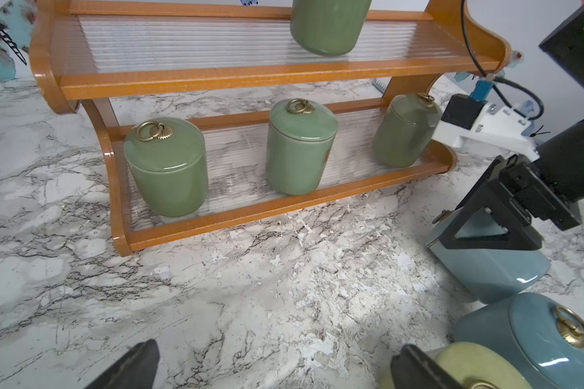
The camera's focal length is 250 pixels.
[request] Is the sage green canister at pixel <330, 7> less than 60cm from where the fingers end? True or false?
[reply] True
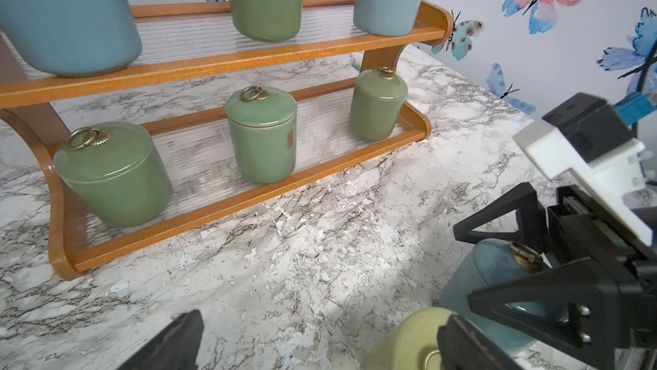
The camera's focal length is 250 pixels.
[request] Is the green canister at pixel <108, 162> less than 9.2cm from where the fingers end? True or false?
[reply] False
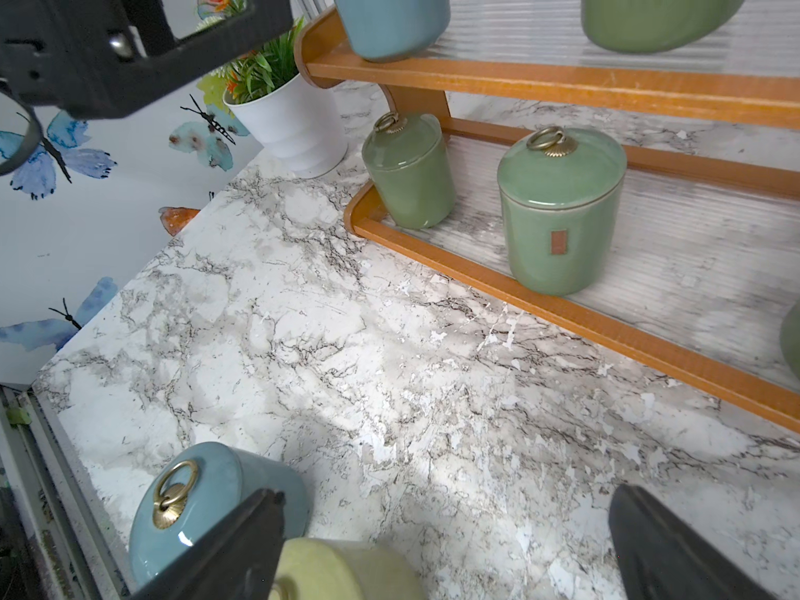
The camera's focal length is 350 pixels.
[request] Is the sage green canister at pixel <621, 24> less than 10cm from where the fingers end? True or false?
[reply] False
